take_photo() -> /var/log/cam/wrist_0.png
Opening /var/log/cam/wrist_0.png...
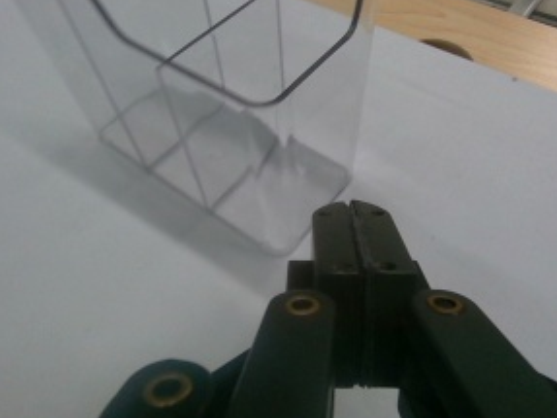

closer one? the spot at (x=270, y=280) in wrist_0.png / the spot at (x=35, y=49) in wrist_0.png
The spot at (x=270, y=280) in wrist_0.png.

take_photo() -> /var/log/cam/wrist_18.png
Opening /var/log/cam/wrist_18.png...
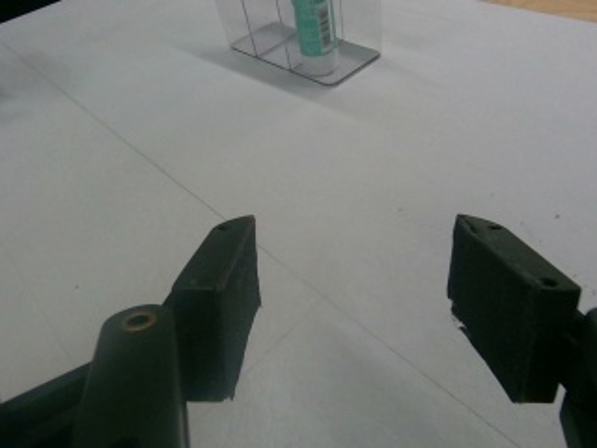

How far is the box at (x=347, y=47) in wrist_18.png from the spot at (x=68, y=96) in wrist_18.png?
Roughly 23.4 cm in a straight line.

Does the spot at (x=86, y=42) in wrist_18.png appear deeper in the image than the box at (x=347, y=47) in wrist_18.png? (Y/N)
Y.

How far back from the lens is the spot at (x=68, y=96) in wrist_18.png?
Its depth is about 34.3 cm.

